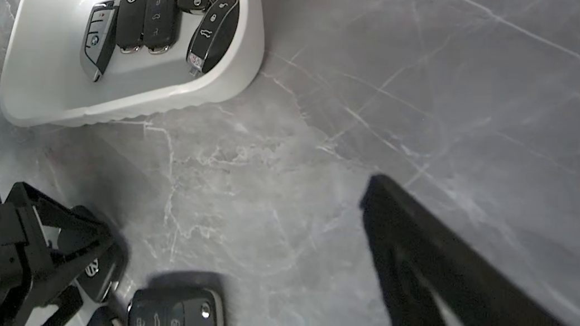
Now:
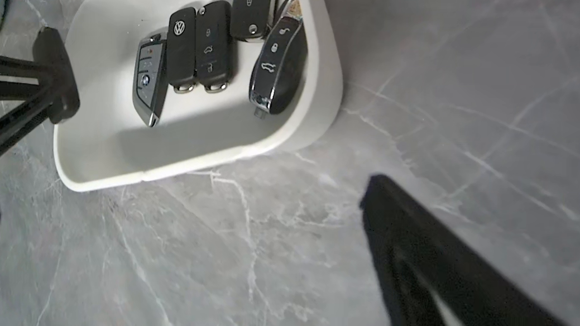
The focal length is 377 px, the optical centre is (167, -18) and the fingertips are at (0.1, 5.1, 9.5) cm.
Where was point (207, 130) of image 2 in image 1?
[145, 83]
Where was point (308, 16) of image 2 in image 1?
out of view
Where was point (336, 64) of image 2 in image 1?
[260, 36]
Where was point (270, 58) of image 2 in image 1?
[208, 26]
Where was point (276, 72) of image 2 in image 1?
[212, 38]
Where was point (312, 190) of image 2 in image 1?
[228, 136]
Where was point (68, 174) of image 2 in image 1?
[11, 111]
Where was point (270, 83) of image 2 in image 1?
[205, 46]
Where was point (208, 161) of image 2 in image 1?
[141, 107]
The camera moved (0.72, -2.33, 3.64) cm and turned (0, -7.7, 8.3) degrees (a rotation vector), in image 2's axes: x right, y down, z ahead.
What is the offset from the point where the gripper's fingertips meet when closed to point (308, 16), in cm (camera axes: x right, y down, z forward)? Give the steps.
Match in image 1: out of view, so can't triangulate
Estimated depth ≈ 19.6 cm
Right of the camera ≈ 7.4 cm
Down from the camera ≈ 1.6 cm
Offset = (right, down, depth) − fingertips = (7.4, 1.6, 19.6) − (0.1, 5.1, 9.5) = (7.3, -3.5, 10.1) cm
Between the fingers? no
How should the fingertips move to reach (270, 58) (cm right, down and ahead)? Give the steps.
Match in image 1: (208, 26)
Lens distortion: small
With the camera's turn undone = (208, 26) rotated by (0, 7.7, -8.3) degrees = (266, 17)
Disparity in y = 17 − 58 = -41 px
Pixels from centre = 17 − (-18) = 35 px
Depth = (focal length × move down − pixels from centre × move ahead) ÷ disparity = (377 × (-2.33) − 35 × 3.64) ÷ (-41) = (-878.41 − 127.4) ÷ (-41) = -1005.81 ÷ (-41) = 24.5 cm
Right of the camera ≈ 6.7 cm
Down from the camera ≈ 4.6 cm
Offset = (right, down, depth) − fingertips = (6.7, 4.6, 24.5) − (0.1, 5.1, 9.5) = (6.6, -0.5, 15.0) cm
Between the fingers? no
